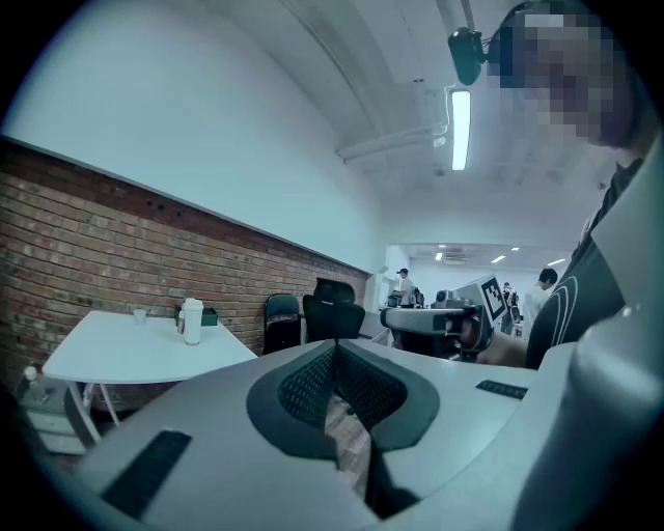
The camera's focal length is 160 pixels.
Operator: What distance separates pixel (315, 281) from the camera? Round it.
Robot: 6 feet, roughly.
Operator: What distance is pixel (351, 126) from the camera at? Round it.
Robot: Pixel (351, 126) sits about 5 feet away.
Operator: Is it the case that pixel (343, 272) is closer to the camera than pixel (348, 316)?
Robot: no
